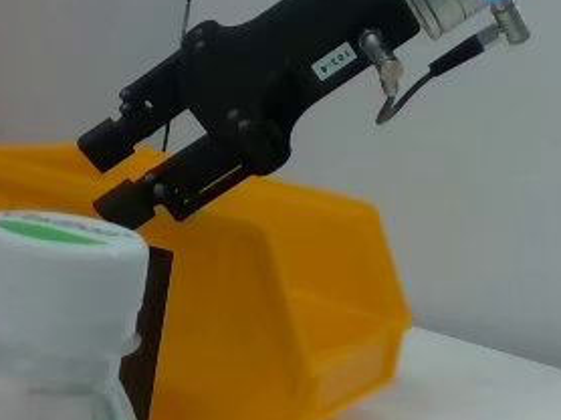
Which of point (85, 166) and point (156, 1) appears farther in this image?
point (156, 1)

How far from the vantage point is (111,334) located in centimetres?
21.1

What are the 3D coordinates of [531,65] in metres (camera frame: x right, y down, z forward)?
(0.185, -0.106, 0.897)

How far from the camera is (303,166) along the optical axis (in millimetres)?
965

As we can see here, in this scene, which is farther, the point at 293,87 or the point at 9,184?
the point at 9,184

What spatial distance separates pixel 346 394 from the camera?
0.620 metres

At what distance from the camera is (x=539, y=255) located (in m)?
0.913

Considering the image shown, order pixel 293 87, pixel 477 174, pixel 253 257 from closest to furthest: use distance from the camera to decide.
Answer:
pixel 293 87 → pixel 253 257 → pixel 477 174

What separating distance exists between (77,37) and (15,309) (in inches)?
25.93

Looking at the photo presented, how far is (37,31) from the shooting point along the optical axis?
2.611 ft

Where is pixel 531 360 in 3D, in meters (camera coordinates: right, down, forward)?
(0.188, 0.113, 0.925)

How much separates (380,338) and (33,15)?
318mm

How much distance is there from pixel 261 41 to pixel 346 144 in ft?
1.544

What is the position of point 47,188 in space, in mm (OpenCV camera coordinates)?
(-117, -11, 619)

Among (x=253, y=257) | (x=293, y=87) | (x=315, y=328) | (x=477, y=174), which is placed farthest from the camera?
(x=477, y=174)

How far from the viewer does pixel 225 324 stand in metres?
0.587

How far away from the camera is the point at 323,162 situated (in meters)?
0.960

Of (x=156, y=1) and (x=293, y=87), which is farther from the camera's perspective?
(x=156, y=1)

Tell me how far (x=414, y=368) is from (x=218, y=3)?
340 mm

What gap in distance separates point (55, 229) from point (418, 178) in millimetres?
739

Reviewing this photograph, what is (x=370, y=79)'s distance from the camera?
3.082 feet

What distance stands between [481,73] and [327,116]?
0.124m

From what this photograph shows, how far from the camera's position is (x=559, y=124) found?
35.27 inches
